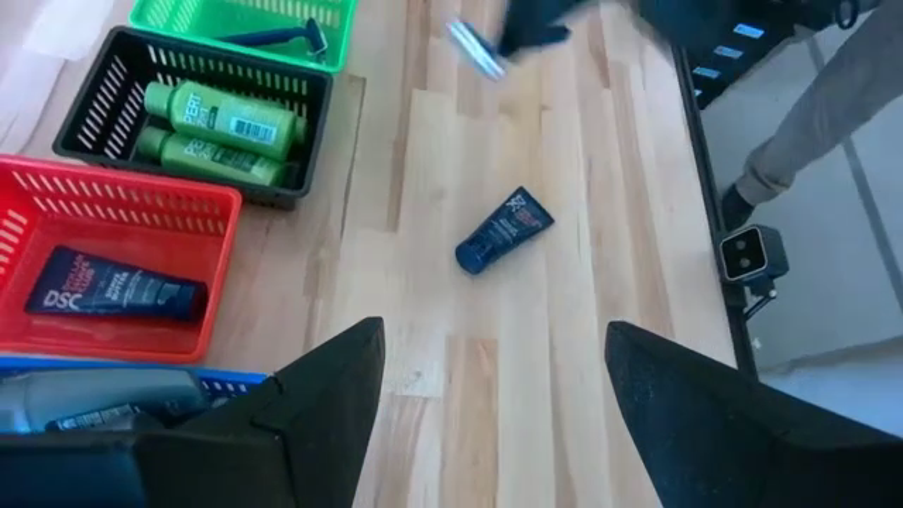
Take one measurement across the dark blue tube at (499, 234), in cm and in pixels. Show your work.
Real size ≈ 3.2 cm
Edges: (486, 220), (513, 249)
Apparent size = √((513 - 486)² + (249 - 220)²) = 40 px
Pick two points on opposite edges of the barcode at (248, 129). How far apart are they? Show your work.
Real size ≈ 3.1 cm
Edges: (230, 125), (275, 137)
Apparent size = √((275 - 230)² + (137 - 125)²) = 47 px
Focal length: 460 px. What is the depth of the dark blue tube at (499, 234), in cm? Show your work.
Distance from the camera = focal length × real size / apparent size = 460 × 3.2 / 40 = 36.8 cm
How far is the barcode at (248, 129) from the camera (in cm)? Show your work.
Distance from the camera = focal length × real size / apparent size = 460 × 3.1 / 47 = 30.3 cm
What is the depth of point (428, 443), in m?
0.32
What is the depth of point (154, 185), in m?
0.28
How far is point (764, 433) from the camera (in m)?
0.06
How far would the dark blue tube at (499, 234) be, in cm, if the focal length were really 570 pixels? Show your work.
Distance from the camera = focal length × real size / apparent size = 570 × 3.2 / 40 = 45.6 cm
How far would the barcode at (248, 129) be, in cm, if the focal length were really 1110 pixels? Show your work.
Distance from the camera = focal length × real size / apparent size = 1110 × 3.1 / 47 = 73.2 cm
